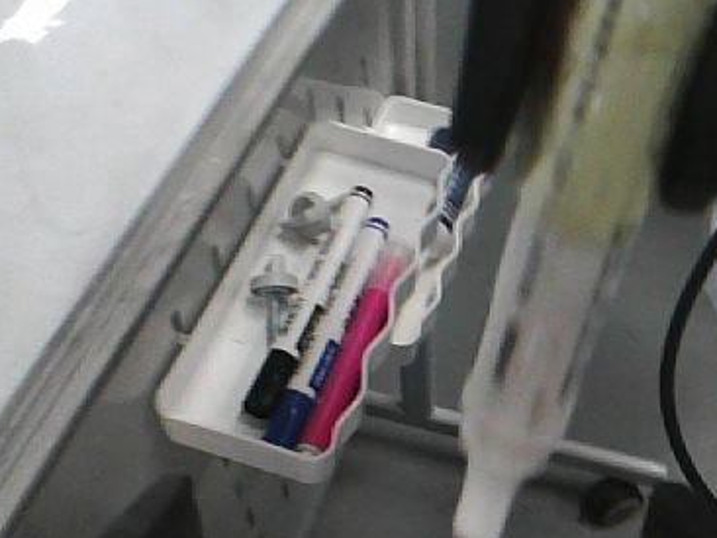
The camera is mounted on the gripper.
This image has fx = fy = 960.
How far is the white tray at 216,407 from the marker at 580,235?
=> 36.2 centimetres
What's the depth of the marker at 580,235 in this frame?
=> 11.5 centimetres
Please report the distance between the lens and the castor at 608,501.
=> 112.8 centimetres
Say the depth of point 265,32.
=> 37.3 centimetres
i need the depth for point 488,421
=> 13.3 centimetres
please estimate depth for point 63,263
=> 29.3 centimetres
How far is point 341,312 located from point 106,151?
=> 19.5 centimetres
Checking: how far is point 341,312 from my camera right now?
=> 48.4 centimetres
